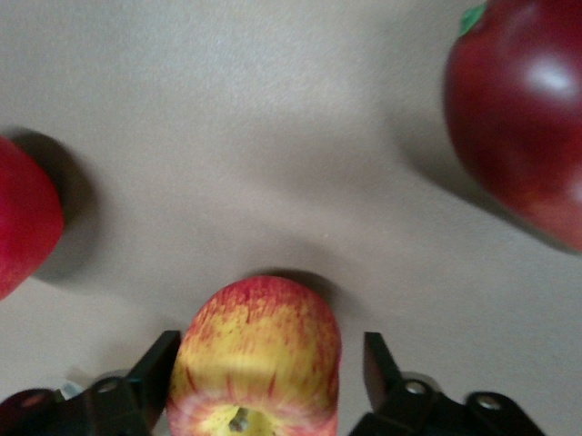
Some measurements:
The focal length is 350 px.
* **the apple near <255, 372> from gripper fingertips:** 5 centimetres
